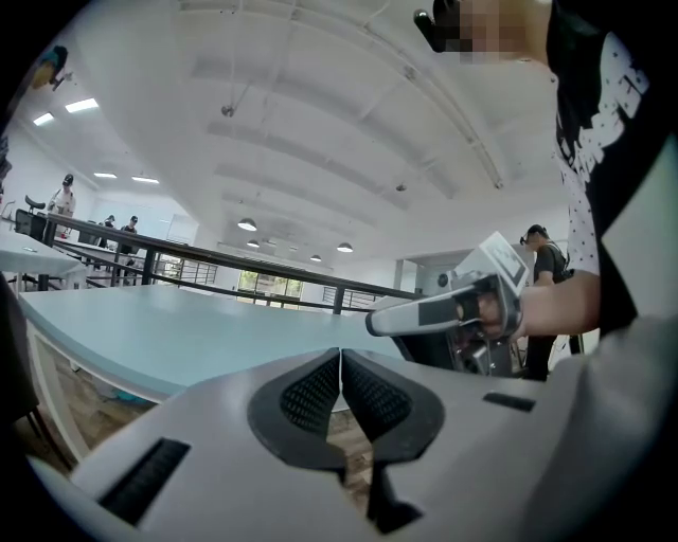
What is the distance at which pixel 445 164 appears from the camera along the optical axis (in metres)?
2.596

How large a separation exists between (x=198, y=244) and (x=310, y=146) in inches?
190.12

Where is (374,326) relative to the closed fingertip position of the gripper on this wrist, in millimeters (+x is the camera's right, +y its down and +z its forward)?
(27, -1, 36)

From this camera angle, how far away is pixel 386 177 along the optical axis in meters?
3.556

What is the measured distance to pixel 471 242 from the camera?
293.3 cm

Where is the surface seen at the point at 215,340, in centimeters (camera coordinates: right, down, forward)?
(-31.2, 17.7, 33.5)

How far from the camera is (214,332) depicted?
37.2cm

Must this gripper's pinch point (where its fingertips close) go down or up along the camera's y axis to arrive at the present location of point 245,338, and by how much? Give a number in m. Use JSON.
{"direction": "down", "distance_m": 0.140}

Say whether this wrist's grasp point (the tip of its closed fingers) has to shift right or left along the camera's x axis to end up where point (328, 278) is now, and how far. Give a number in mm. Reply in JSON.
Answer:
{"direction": "left", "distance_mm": 74}

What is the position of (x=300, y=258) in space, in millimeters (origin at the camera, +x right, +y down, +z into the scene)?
(-1720, -595, 7341)

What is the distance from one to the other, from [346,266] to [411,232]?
11.783ft

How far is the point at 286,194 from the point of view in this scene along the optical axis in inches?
178.47

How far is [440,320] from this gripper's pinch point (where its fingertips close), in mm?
83

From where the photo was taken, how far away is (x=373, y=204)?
15.666 ft

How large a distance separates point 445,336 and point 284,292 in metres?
7.611

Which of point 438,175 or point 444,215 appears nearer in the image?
point 438,175

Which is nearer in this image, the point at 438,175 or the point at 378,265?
the point at 438,175

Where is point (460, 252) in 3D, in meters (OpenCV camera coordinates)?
(2.976, -0.464, 3.322)

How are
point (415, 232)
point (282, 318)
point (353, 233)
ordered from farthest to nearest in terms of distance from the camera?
1. point (353, 233)
2. point (415, 232)
3. point (282, 318)

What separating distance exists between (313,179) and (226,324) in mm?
4490

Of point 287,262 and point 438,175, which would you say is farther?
point 287,262

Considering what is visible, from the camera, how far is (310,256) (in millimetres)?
7486

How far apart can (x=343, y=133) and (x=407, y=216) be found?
10.227 feet

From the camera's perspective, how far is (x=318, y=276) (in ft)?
4.024

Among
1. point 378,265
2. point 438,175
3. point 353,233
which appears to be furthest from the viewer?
point 353,233

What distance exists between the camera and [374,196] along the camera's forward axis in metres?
4.334

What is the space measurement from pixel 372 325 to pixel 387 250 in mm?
5497
